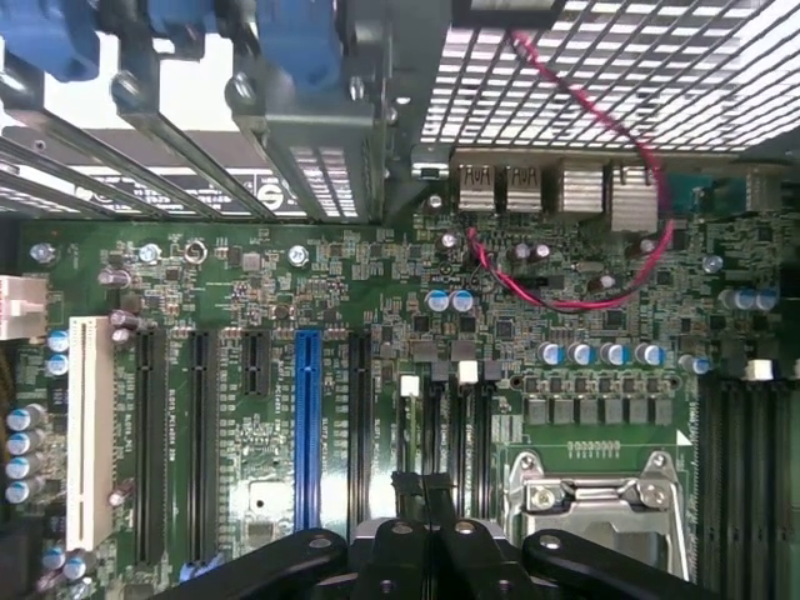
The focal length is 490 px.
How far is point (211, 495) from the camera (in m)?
0.196
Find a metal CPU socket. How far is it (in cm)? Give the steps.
Pixel: (594, 494)
Edges: (504, 515), (684, 515)
Span in the image = 684 - 504 = 180 px
Actual span ≈ 7.4 cm
Distance = focal length * actual span / span in the image = 490 * 7.4 / 180 = 20.1 cm
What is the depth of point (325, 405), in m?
0.199
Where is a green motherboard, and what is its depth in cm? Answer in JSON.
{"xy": [376, 299], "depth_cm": 20.0}
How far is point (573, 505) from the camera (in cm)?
19.6
